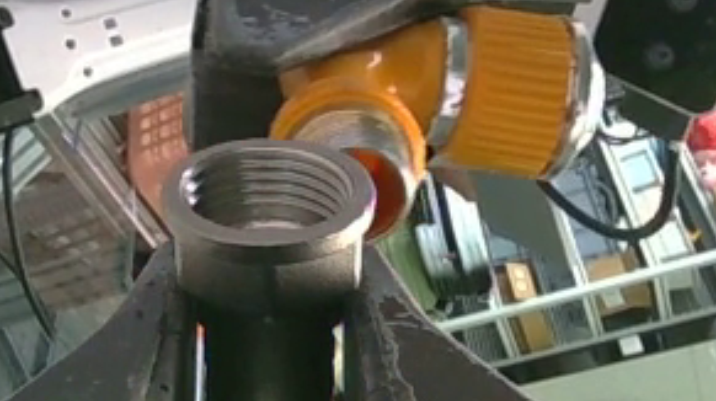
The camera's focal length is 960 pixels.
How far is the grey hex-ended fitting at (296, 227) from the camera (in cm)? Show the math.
True size: about 2.4 cm
Edge pixels: (168, 227), (367, 227)
Size in the image = 367 - 168 = 199 px
Depth = focal length * true size / size in the image = 960 * 2.4 / 199 = 11.6 cm
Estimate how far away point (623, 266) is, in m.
4.319
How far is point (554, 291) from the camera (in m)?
4.241
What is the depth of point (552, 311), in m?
4.354
